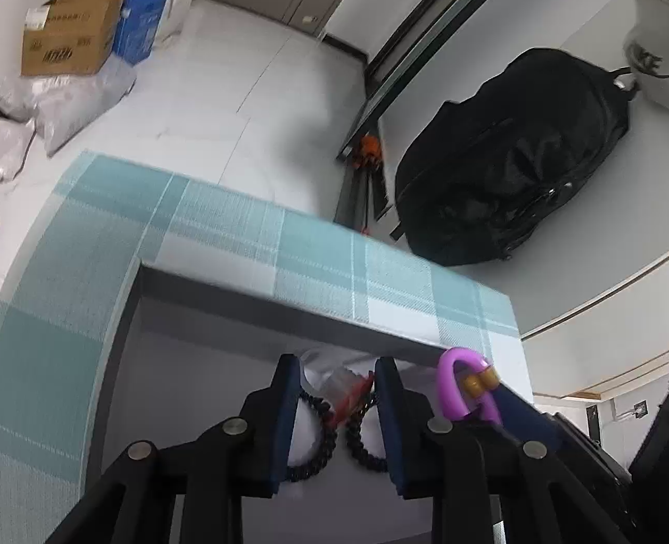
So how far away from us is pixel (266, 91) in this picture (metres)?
around 1.100 m
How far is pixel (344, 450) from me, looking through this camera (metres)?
around 0.154 m
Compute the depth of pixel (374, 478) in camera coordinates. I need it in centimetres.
around 15.2 cm
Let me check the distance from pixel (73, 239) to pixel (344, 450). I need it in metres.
around 0.190 m
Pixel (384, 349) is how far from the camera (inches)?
around 5.9 in
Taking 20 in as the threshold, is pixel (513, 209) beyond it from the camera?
nope
